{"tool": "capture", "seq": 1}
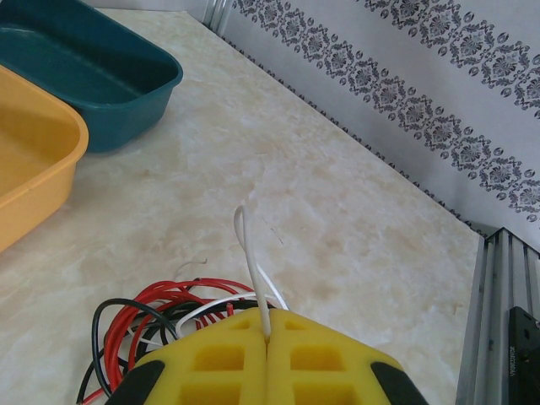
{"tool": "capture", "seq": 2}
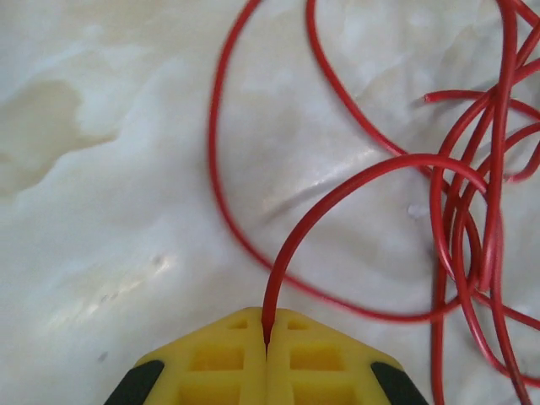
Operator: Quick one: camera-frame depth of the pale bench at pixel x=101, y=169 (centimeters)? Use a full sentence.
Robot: In camera coordinates, the pale bench at pixel x=101, y=169 has a depth of 10.2 cm.
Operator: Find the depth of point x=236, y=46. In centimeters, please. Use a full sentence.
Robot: Point x=236, y=46 lies at roughly 11.0 cm from the camera.
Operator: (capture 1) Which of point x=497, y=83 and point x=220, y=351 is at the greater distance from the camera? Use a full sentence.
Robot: From the camera's viewpoint, the farther of point x=497, y=83 and point x=220, y=351 is point x=497, y=83.
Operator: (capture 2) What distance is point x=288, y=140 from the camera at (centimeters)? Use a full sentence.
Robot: Along the camera's viewing axis, point x=288, y=140 is 11.1 cm out.
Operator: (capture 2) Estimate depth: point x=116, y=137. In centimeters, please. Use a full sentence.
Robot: The distance from the camera to point x=116, y=137 is 10.3 cm.
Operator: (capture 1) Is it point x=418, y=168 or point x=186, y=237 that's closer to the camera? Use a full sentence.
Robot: Of point x=418, y=168 and point x=186, y=237, the shallower in depth is point x=186, y=237.
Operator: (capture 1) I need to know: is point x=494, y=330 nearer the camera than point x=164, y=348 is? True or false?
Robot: False.
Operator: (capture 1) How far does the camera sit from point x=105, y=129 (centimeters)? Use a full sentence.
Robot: Point x=105, y=129 sits 29.4 cm from the camera.
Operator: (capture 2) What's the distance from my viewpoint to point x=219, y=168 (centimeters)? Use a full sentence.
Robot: Measured from the camera, point x=219, y=168 is 10.8 cm away.
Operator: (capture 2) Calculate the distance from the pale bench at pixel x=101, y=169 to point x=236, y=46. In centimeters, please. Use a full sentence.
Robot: Between the pale bench at pixel x=101, y=169 and point x=236, y=46, the distance is 5.9 cm.
